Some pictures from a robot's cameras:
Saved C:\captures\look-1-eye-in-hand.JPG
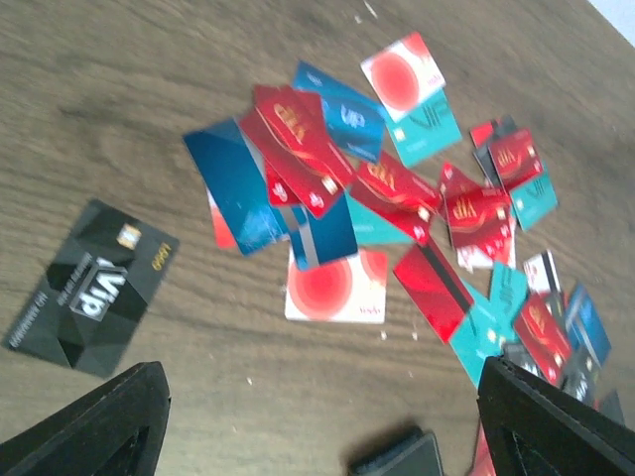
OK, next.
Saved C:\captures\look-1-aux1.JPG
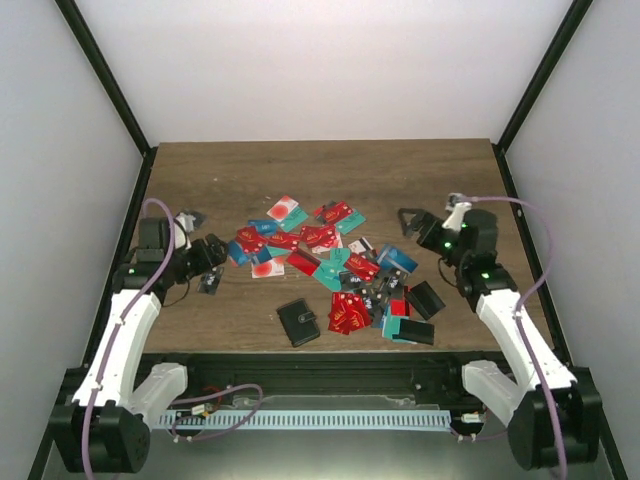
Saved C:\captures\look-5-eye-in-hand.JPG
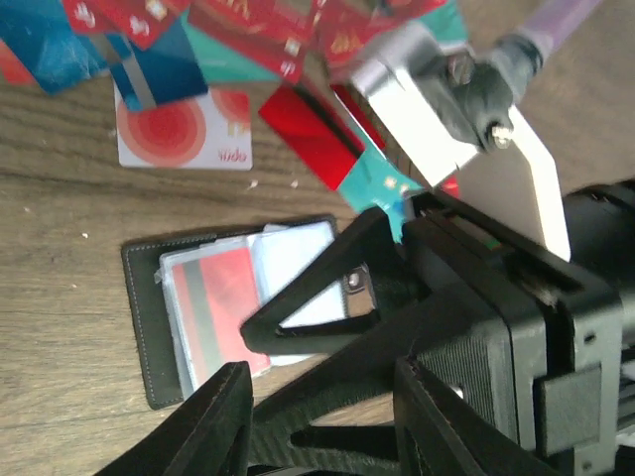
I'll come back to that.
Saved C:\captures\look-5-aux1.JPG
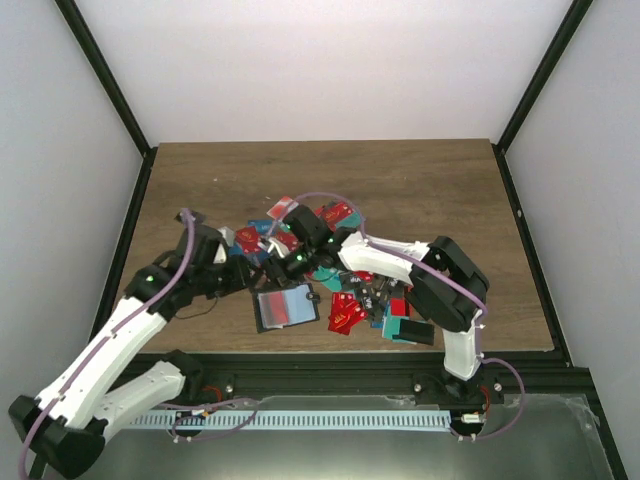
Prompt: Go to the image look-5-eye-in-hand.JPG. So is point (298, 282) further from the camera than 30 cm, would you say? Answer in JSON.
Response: {"answer": false}

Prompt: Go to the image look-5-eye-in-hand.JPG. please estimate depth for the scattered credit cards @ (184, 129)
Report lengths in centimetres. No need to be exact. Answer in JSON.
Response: {"answer_cm": 25}

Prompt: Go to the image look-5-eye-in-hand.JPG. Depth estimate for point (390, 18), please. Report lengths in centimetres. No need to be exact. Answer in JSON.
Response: {"answer_cm": 34}

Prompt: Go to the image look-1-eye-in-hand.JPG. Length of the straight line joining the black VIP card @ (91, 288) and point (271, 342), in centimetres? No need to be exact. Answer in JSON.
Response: {"answer_cm": 11}

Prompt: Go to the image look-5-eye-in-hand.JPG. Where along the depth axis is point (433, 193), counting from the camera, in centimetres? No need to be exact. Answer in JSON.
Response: {"answer_cm": 16}

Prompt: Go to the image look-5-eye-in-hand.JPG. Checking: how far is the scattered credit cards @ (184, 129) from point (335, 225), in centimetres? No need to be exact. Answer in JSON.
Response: {"answer_cm": 13}

